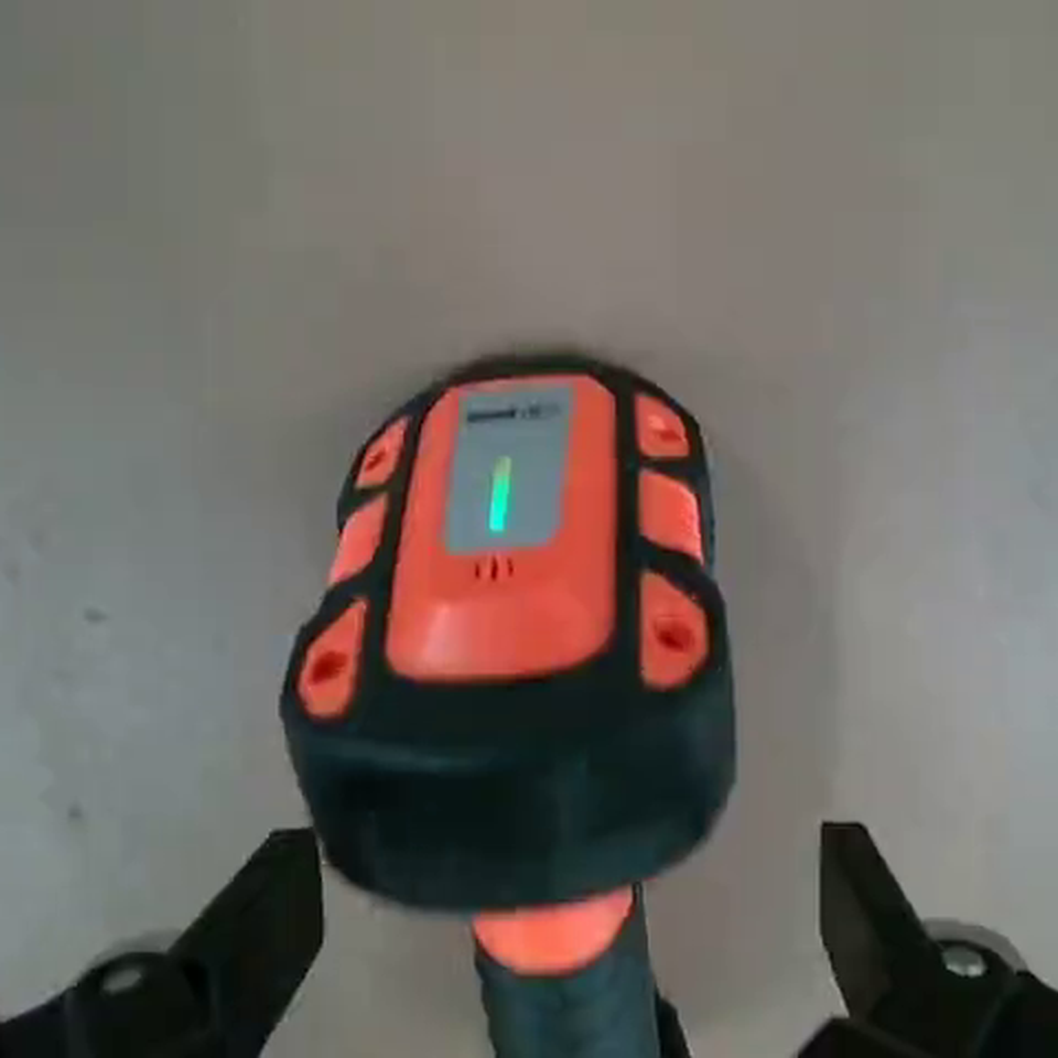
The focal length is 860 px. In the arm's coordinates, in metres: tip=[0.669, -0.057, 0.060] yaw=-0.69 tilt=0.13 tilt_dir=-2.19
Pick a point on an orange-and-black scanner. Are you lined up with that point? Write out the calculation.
Orange-and-black scanner: at (512, 695)
Where the gripper would land: (577, 831)
Error right in the picture: about -0.005 m
Error up in the picture: about 0.042 m
Picture right, in the arm's axes = (cos(yaw), sin(yaw)) = (cos(-0.69), sin(-0.69)) = (0.771, -0.637)
Picture up, in the arm's axes = (-sin(yaw), cos(yaw)) = (0.637, 0.771)
Move = error right * picture right + error up * picture up = -0.005 * (0.771, -0.637) + 0.042 * (0.637, 0.771) = (0.023, 0.036) m
Target = tip + move = (0.669, -0.057) + (0.023, 0.036) = (0.692, -0.021) m
Distance to move = sqrt(0.023^2 + 0.036^2) = 0.043 m
Lined up (within 0.02 m)? 0.043 >= 0.02, so no
